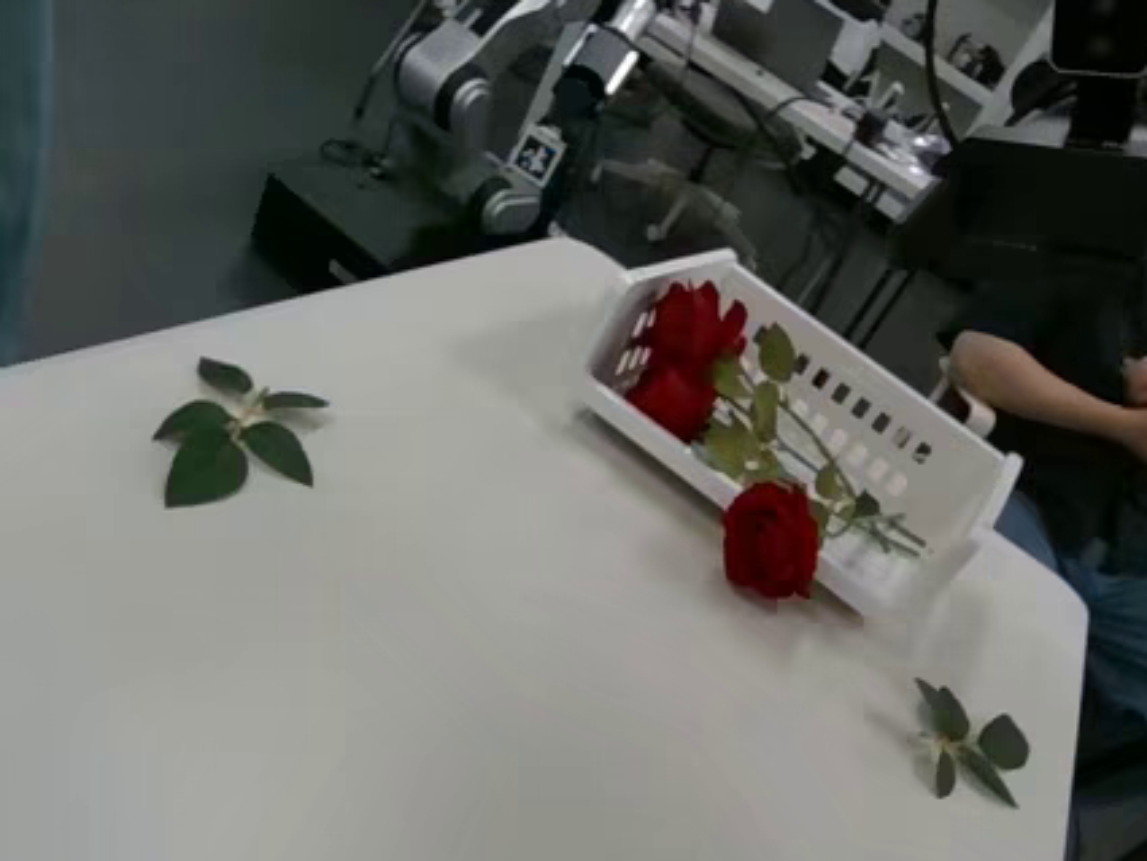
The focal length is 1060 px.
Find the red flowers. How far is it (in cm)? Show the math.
Location: (689, 333)
Endpoints: (653, 312), (742, 342)
Apparent size = sqrt((742 - 653)^2 + (342 - 312)^2) = 94 px
Actual size ≈ 8.2 cm
Distance = focal length * actual size / apparent size = 1060 * 8.2 / 94 = 92.5 cm
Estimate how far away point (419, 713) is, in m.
0.580
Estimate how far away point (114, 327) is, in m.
2.019
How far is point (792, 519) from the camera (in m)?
0.791
